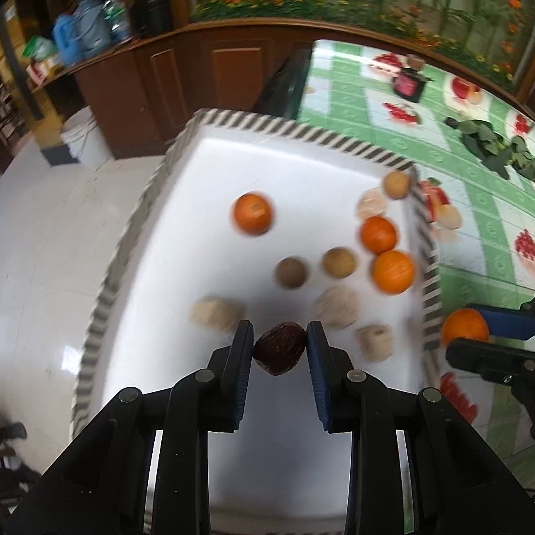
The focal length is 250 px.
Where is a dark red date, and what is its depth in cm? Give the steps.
Pixel: (280, 348)
Endpoints: (266, 332), (297, 363)
Span in the image = √((297 - 266)² + (363 - 332)²) = 44 px
True span ≈ 2.1 cm
Depth = focal length · true span / span in the image = 250 · 2.1 / 44 = 11.9 cm
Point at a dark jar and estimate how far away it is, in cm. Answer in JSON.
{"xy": [409, 82], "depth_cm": 31.4}
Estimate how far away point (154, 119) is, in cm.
105.8
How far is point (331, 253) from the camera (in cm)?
18.0
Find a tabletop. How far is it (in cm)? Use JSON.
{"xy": [487, 222], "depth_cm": 23.7}
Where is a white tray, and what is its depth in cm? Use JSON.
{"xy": [289, 165], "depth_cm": 23.2}
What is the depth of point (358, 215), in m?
0.214
